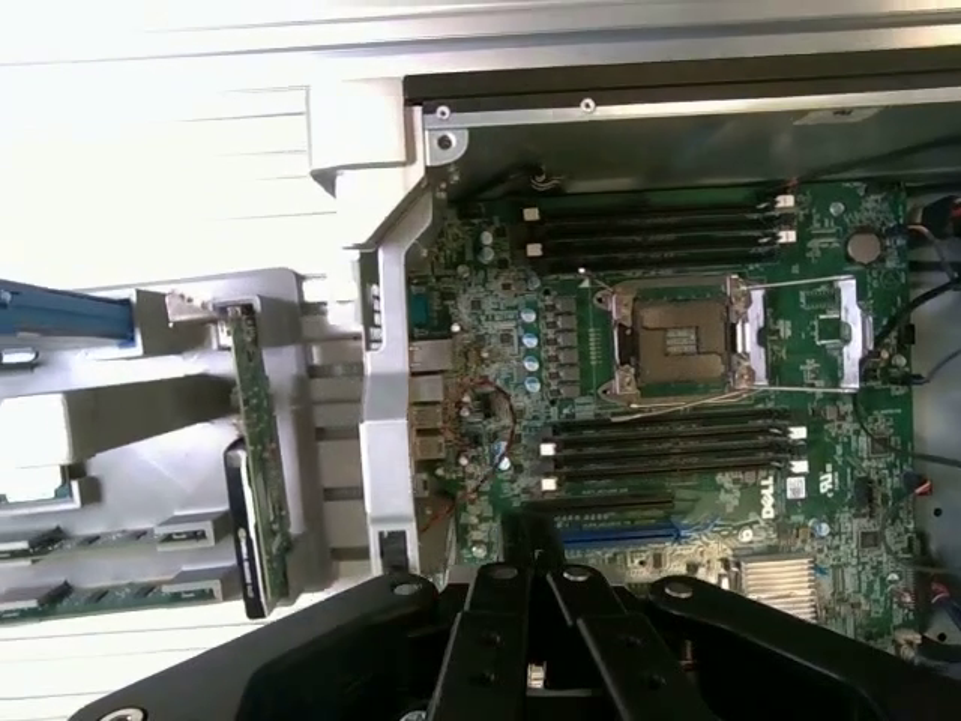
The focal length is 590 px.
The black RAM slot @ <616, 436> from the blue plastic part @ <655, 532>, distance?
About 0.063 m.
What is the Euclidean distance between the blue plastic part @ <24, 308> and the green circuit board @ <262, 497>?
About 0.137 m.
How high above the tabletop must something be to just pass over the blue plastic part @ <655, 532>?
About 0.020 m.
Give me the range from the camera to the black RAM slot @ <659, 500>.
About 0.358 m.
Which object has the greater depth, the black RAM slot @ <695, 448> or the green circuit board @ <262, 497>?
The black RAM slot.
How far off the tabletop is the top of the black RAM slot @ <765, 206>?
About 0.022 m.
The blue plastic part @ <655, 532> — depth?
About 0.358 m.
